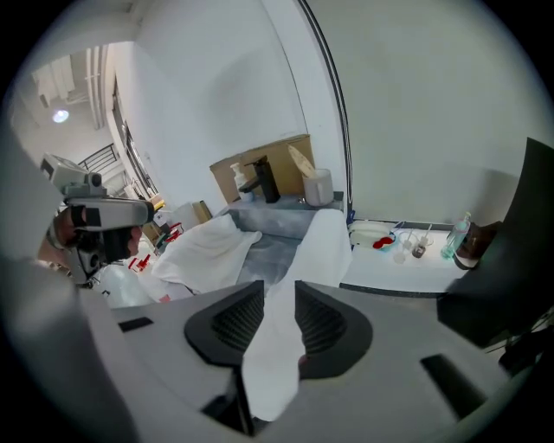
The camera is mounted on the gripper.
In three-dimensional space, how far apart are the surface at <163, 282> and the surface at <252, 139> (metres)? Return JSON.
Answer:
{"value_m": 0.605}
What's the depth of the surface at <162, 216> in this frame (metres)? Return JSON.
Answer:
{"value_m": 1.666}
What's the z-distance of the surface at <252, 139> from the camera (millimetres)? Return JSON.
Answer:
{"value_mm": 503}
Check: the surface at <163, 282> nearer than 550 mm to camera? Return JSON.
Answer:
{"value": true}
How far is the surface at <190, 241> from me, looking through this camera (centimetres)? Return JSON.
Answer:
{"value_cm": 42.0}
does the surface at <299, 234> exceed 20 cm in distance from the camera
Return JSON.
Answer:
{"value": true}
